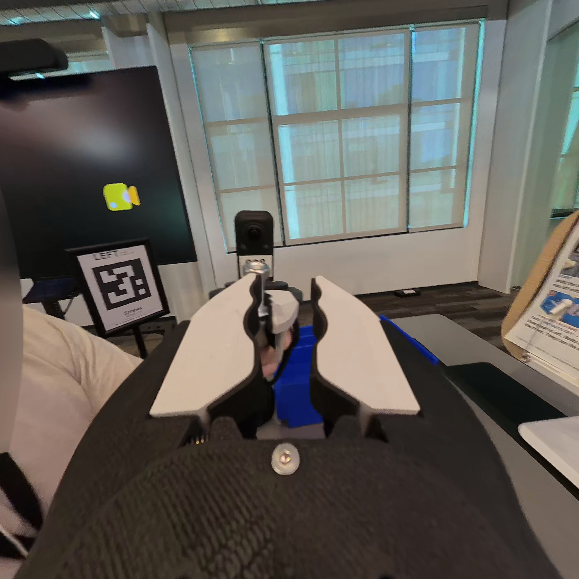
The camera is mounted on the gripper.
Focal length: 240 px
1. Estimate how far from the lens the surface at (83, 238) is. I need it in meters.
1.39
2. Let me know the depth of the surface at (571, 402). I need it in meters.
0.43
3. What's the depth of the surface at (369, 375) in this frame? I need it in meters.
0.07
4. What's the depth to the blue bin located at (297, 394)? I need it in meters.
0.41
